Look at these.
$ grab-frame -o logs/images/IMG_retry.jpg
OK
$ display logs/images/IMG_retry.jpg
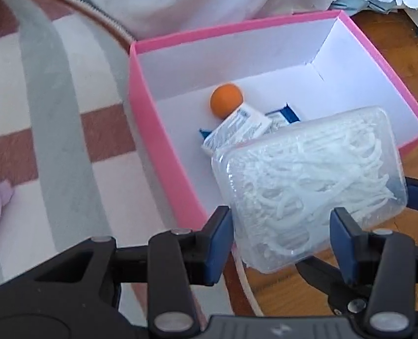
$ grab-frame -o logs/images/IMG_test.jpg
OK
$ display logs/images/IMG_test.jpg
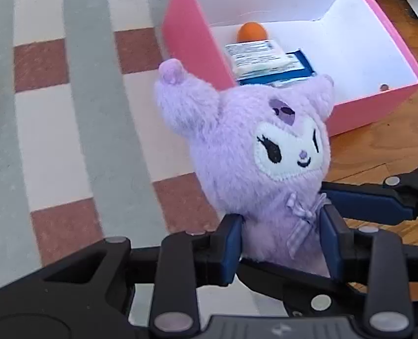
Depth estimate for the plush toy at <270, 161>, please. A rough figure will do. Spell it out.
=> one hundred thirty-seven millimetres
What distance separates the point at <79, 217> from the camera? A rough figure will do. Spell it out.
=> three hundred forty-four millimetres
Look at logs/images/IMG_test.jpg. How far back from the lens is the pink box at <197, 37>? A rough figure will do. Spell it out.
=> three hundred fifty-seven millimetres
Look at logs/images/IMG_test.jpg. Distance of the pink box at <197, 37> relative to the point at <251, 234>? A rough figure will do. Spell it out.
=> two hundred sixty-nine millimetres
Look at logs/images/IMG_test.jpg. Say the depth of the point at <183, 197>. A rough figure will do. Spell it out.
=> three hundred eighty-one millimetres
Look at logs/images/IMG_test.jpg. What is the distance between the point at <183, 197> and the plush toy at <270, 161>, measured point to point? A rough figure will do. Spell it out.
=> two hundred fifty-two millimetres
